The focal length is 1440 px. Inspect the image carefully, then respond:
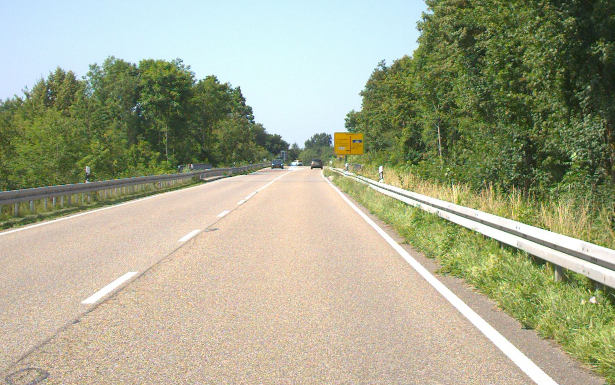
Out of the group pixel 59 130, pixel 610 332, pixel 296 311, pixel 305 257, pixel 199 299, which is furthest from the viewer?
pixel 59 130

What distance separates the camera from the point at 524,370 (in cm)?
1045

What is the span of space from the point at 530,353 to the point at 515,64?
2840 centimetres

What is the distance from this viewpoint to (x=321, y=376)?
10.1m

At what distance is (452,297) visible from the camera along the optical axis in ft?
51.7

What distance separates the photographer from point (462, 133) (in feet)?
218

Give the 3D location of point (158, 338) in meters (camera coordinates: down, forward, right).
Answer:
(1.23, 12.22, -1.27)

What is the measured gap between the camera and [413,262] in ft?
69.0

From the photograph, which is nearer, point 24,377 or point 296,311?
point 24,377

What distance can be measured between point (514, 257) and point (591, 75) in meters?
14.1

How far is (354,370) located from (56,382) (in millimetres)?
2137

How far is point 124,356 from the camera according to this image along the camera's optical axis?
11116mm

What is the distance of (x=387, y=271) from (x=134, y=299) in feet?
16.7

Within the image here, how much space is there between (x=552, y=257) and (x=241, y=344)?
14.6 feet

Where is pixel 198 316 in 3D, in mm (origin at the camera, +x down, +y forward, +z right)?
(1192, 13938, -1052)

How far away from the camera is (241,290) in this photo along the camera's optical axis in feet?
54.6

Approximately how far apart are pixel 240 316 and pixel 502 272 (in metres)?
3.73

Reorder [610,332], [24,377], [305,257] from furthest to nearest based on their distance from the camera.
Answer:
[305,257] > [610,332] > [24,377]

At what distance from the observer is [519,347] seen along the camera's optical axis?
1172 centimetres

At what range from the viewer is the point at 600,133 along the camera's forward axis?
30.5 m

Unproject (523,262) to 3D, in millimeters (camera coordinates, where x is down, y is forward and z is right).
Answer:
(819, 16940, 2554)

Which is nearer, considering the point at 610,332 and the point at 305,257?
the point at 610,332

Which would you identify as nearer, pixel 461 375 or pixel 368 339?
pixel 461 375
